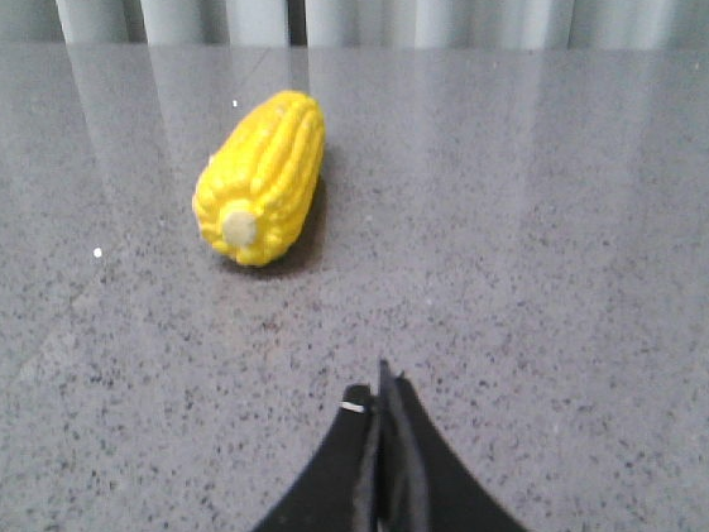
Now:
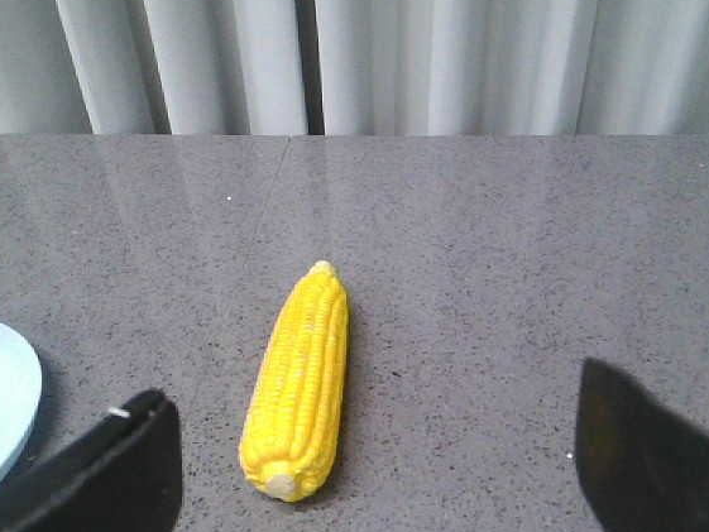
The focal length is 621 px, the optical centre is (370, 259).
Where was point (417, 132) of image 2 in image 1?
[404, 49]
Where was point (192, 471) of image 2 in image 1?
[141, 253]
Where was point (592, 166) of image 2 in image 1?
[584, 68]
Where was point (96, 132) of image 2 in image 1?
[68, 40]
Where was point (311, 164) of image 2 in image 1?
[292, 64]
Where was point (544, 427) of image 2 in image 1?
[541, 226]
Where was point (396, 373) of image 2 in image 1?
[376, 190]
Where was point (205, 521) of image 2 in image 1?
[151, 286]
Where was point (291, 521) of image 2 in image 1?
[252, 287]
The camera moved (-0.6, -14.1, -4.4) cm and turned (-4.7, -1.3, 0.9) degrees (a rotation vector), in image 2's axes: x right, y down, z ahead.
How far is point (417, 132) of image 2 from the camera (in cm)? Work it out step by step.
Same point in image 1: (404, 49)
Lens distortion: small
With the camera's turn undone = (404, 49) rotated by (4.7, 1.3, -0.9) degrees = (416, -11)
Parallax in y = -11 - 132 = -143 px
Pixels from centre = -11 - 259 = -270 px
Depth = (focal length · move down - pixels from centre · move ahead) / parallax = (621 · (-14.1) - (-270) · (-4.4)) / (-143) = (-8756.1 - 1188) / (-143) = -9944.1 / (-143) = 69.5 cm
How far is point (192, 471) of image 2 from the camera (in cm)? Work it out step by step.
Same point in image 1: (141, 253)
Lens distortion: small
With the camera's turn undone = (141, 253) rotated by (4.7, 1.3, -0.9) degrees = (156, 206)
Parallax in y = 206 - 471 = -265 px
Pixels from centre = 206 - 259 = -53 px
Depth = (focal length · move down - pixels from centre · move ahead) / parallax = (621 · (-14.1) - (-53) · (-4.4)) / (-265) = (-8756.1 - 233.2) / (-265) = -8989.3 / (-265) = 33.9 cm
